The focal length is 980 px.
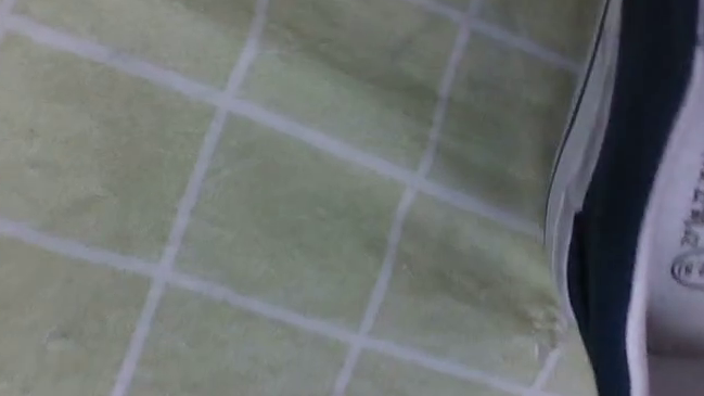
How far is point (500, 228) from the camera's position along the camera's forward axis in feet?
0.713

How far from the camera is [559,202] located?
0.213 metres

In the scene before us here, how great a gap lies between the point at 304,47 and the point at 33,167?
59 millimetres

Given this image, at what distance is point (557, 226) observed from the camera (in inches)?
8.38

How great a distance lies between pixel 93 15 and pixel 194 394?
0.259 feet

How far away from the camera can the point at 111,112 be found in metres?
0.195

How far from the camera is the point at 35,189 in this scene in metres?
0.192

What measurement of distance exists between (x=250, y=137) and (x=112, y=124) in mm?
28

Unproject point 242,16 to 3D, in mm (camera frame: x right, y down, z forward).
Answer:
(-22, -36, 200)

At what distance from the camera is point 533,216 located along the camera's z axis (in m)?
0.219

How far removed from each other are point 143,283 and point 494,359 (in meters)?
0.079

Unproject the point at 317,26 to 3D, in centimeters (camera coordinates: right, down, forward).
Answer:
(-0.7, -3.5, 20.4)

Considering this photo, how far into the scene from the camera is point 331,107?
0.206 metres

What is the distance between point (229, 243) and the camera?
202 mm

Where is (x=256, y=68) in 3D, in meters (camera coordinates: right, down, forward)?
(-0.019, -0.026, 0.202)

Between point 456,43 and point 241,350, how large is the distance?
0.079 m

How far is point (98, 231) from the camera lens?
0.195 m
